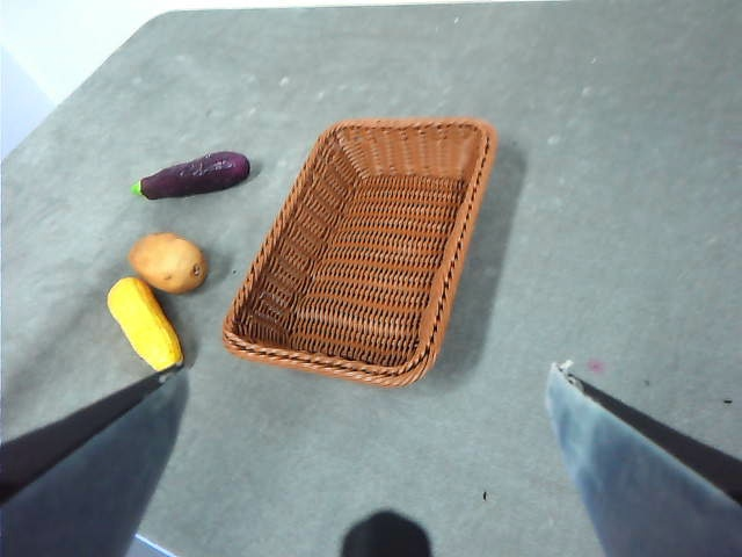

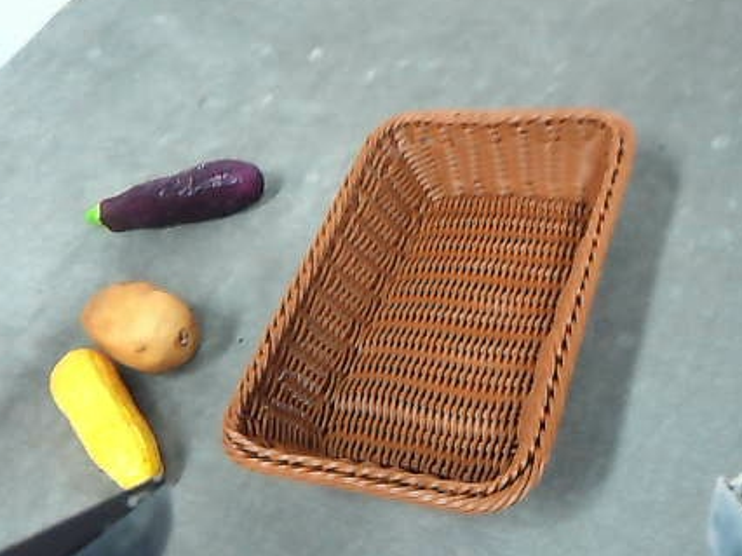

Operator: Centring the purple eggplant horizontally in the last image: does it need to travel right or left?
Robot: right
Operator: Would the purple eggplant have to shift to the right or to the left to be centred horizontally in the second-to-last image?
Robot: right
